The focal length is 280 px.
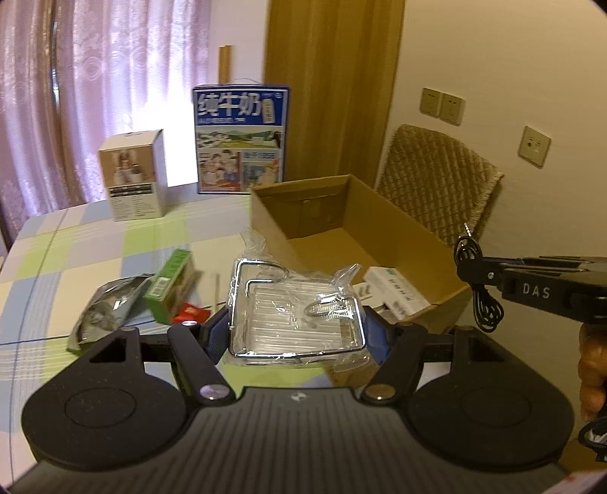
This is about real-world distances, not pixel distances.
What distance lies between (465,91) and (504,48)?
0.21m

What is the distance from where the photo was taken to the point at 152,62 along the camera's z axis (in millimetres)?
1107

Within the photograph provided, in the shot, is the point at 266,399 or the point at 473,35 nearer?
the point at 266,399

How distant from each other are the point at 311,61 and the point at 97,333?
0.84 m

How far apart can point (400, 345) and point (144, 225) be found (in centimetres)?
63.7

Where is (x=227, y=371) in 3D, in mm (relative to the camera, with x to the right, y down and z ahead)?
(-92, 173, 336)

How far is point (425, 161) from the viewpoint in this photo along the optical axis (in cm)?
81.4

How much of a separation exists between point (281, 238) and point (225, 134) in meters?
0.38

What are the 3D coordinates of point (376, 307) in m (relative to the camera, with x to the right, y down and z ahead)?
(0.119, 0.103, 0.407)

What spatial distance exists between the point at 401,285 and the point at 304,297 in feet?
1.13

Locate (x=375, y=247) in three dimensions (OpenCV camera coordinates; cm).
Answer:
(15.2, 1.4, 54.3)

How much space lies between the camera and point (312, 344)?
130 mm

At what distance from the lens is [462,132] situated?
0.72m

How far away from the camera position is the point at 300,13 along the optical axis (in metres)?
0.61

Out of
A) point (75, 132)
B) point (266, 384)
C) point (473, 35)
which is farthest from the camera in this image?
point (75, 132)

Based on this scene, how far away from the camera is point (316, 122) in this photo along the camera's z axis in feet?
2.80

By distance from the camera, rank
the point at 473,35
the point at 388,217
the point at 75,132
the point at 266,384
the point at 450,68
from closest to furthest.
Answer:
the point at 266,384, the point at 388,217, the point at 473,35, the point at 450,68, the point at 75,132

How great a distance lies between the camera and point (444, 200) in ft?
2.53

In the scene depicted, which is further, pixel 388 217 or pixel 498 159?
pixel 498 159

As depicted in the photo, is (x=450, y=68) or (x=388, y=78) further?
(x=388, y=78)

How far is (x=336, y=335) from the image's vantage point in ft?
0.44

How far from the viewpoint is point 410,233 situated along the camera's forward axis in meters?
0.45

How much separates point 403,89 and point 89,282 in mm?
1090
